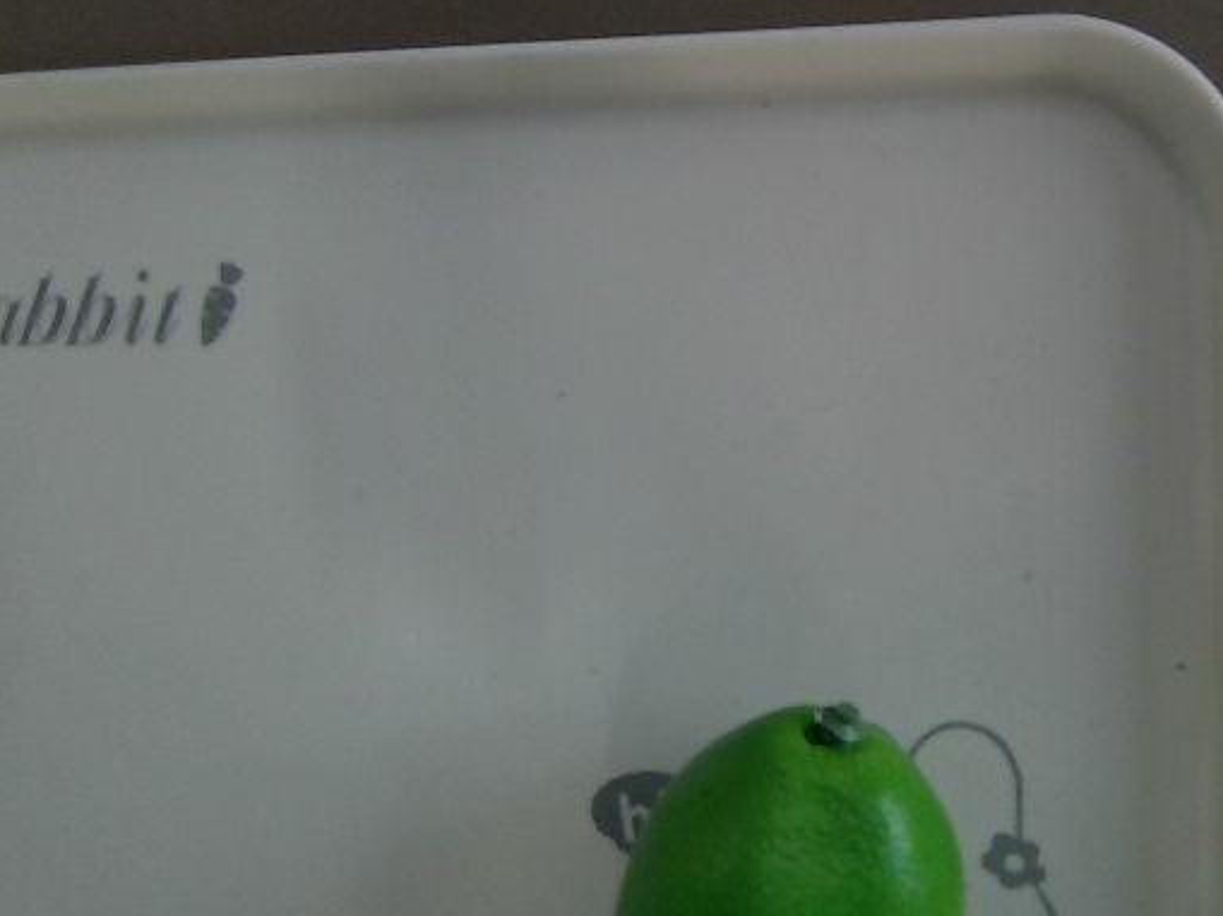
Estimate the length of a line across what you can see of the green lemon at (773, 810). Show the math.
True size ≈ 4.6 cm
Endpoints: (654, 810), (943, 810)
Apparent size = 943 − 654 = 289 px
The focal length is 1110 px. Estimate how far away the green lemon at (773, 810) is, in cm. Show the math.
Depth = focal length × true size / apparent size = 1110 × 4.6 / 289 = 17.7 cm
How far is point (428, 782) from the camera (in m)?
0.216
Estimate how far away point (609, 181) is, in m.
0.212
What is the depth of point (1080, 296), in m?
0.198
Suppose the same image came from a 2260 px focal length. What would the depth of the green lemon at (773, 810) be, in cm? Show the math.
Depth = focal length × true size / apparent size = 2260 × 4.6 / 289 = 36.0 cm
